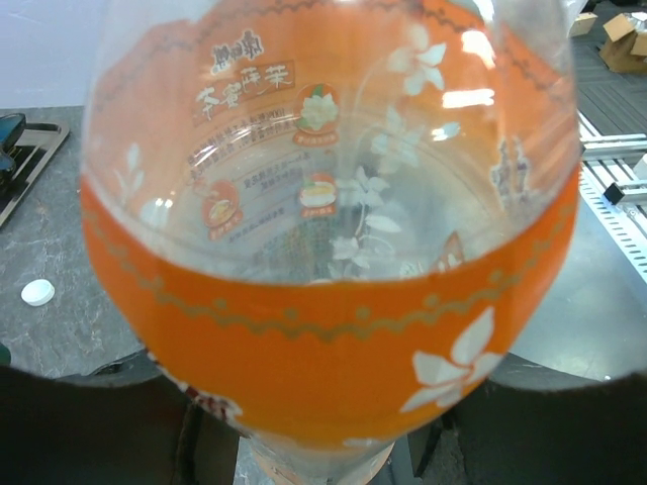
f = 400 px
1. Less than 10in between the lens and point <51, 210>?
No
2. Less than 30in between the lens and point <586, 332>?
Yes
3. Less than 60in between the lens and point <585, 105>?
No
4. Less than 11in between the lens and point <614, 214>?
No
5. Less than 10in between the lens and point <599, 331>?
No
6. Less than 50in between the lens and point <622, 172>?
Yes
